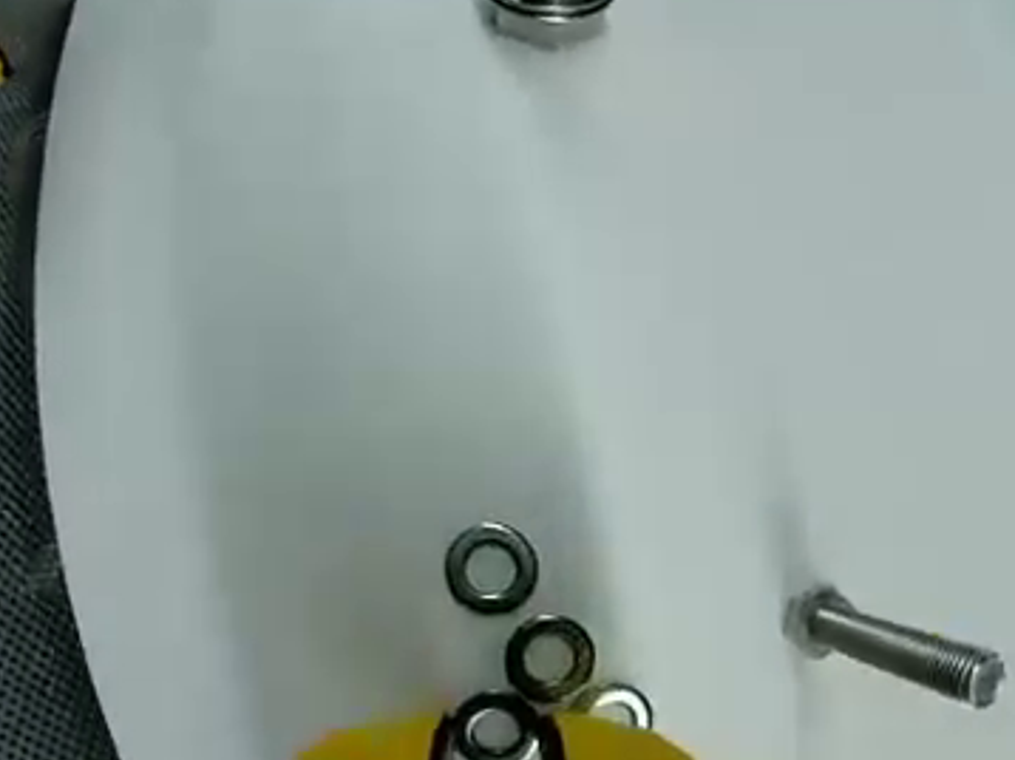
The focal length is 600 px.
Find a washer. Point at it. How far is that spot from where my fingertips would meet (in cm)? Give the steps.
Where the fingertips would meet: at (528, 695), depth ≈ 12.8 cm
Washer: at (491, 534), depth ≈ 12.5 cm
Forward = object depth - fingertip depth = 12.5 - 12.8 = -0.3 cm
Right of the fingertips ≈ -0.8 cm
Down from the fingertips ≈ -3.8 cm
Total distance = √(forward² + right² + down²) = √((-0.3)² + (-0.8)² + (-3.8)²) = 3.9 cm
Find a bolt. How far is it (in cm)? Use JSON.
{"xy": [826, 625], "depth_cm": 11.0}
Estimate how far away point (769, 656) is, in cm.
12.1
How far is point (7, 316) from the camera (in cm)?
15.1
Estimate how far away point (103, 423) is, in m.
0.132
